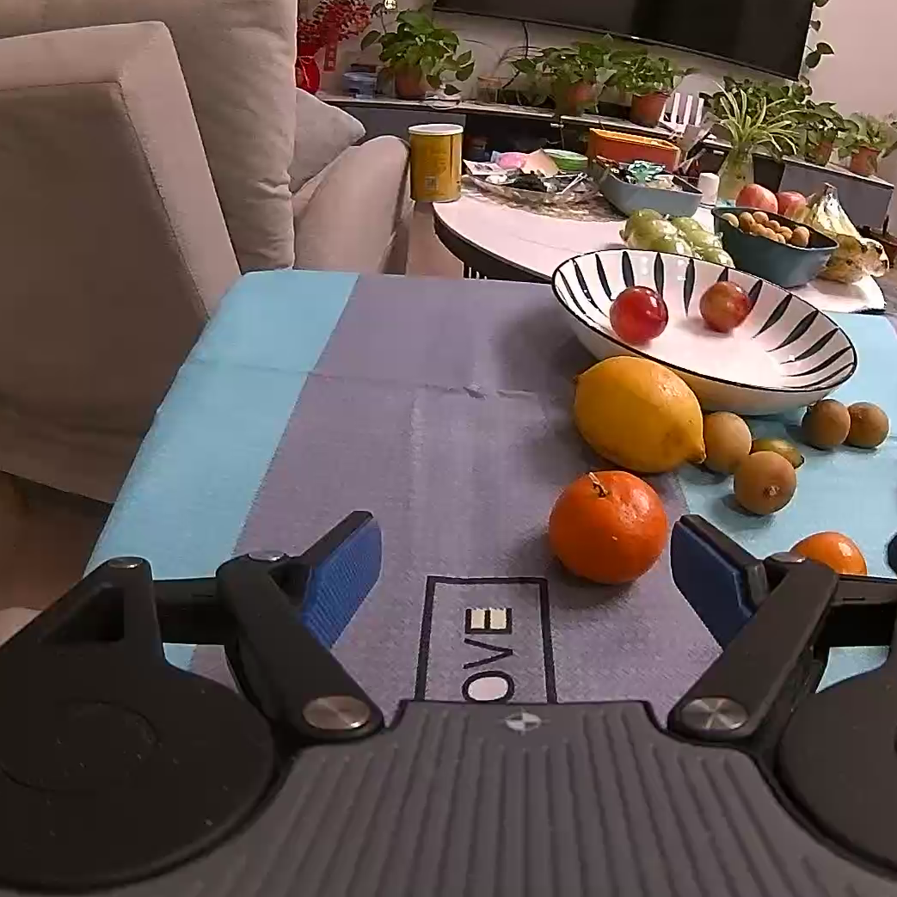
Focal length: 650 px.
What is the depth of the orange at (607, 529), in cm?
22.1
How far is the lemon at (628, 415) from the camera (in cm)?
27.3
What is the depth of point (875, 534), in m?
0.253
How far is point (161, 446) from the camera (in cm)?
23.7
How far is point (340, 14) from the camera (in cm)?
207.5
